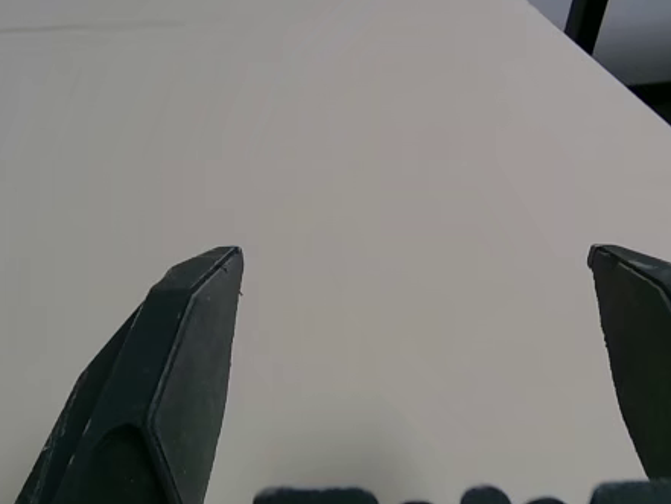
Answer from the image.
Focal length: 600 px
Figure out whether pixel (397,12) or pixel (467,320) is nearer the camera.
Pixel (467,320).
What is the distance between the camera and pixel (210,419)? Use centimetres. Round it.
Approx. 11 cm.
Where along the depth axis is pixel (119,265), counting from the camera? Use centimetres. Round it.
Approx. 26 cm.
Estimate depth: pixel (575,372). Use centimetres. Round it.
Approx. 22 cm.
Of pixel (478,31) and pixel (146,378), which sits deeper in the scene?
Pixel (478,31).
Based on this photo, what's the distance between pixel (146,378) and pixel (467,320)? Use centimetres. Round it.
Approx. 17 cm.
